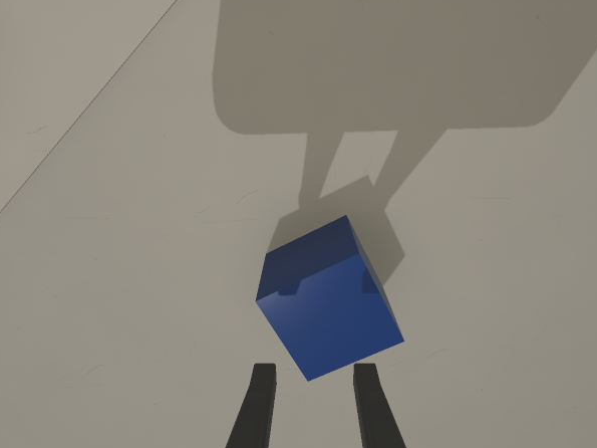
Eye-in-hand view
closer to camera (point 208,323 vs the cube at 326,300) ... The cube at 326,300
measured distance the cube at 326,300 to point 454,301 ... 99 millimetres
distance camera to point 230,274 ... 215 millimetres
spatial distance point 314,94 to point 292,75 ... 14 millimetres
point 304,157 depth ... 191 millimetres
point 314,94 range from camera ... 181 millimetres
